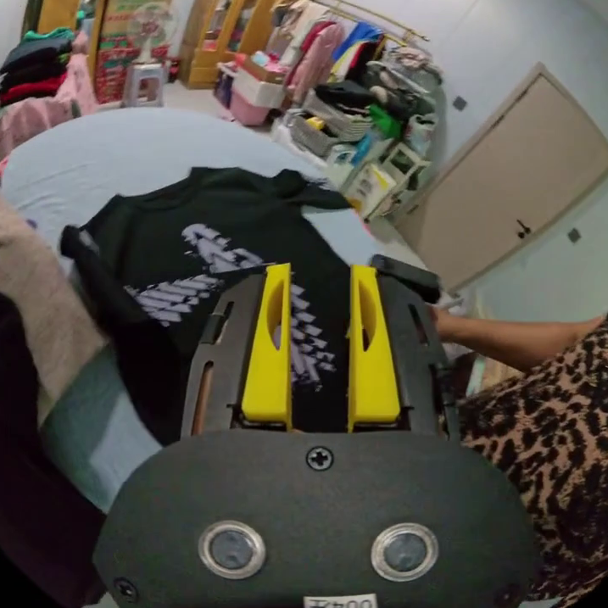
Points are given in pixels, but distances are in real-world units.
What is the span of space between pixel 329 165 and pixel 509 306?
2031 millimetres

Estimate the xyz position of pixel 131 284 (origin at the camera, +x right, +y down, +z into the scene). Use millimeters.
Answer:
(-308, -25, 363)

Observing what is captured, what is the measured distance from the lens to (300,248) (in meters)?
0.56

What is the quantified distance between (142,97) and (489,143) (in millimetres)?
3180

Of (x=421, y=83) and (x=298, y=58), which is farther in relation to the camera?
(x=298, y=58)

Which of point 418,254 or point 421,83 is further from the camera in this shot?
point 418,254

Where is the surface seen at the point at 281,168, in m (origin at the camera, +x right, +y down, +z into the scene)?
(-0.076, -0.417, 0.664)

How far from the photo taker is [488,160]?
1.37 metres

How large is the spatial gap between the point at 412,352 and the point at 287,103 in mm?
2696

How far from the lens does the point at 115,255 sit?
0.36 m

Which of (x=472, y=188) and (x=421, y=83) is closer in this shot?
(x=421, y=83)

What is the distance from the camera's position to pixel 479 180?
1513 millimetres

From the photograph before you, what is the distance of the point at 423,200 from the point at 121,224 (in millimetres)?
2323

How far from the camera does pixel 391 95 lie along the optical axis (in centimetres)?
123.3

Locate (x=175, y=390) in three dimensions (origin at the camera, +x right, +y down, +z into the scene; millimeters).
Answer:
(-198, 139, 335)

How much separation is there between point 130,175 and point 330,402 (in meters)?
0.68

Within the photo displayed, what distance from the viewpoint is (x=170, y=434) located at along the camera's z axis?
0.30 m

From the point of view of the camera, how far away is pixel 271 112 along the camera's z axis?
2031 mm

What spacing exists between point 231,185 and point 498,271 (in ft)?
7.85

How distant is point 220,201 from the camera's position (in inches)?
20.43

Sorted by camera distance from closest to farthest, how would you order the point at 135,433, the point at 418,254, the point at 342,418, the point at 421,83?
the point at 135,433, the point at 342,418, the point at 421,83, the point at 418,254

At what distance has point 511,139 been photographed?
1139 mm

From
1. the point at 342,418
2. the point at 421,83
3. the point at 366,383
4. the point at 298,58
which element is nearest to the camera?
the point at 366,383
